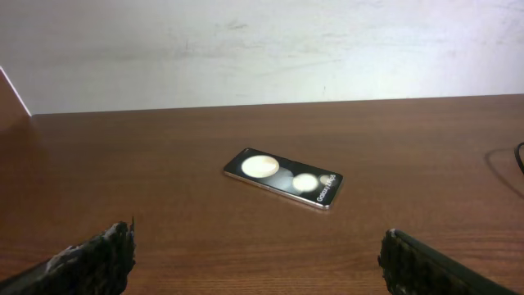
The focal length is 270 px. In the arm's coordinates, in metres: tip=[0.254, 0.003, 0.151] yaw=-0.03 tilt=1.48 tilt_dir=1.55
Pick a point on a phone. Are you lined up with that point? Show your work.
Phone: at (308, 183)
Where the gripper would land if lowered vertically: below the picture
Offset right in the picture ≈ 0.052 m
Offset up in the picture ≈ 0.223 m
Picture right, in the arm's axes = (cos(yaw), sin(yaw)) = (cos(-0.03), sin(-0.03)) = (1.000, -0.030)
Picture up, in the arm's axes = (-sin(yaw), cos(yaw)) = (0.030, 1.000)
Move = offset right · picture right + offset up · picture up = 0.052 · (1.000, -0.030) + 0.223 · (0.030, 1.000) = (0.059, 0.221) m
Goal = tip + move = (0.254, 0.003) + (0.059, 0.221) = (0.313, 0.224) m
Distance to move = √(0.059² + 0.221²) = 0.229 m
Lined up (within 0.02 m)? 0.229 ≥ 0.02, so no
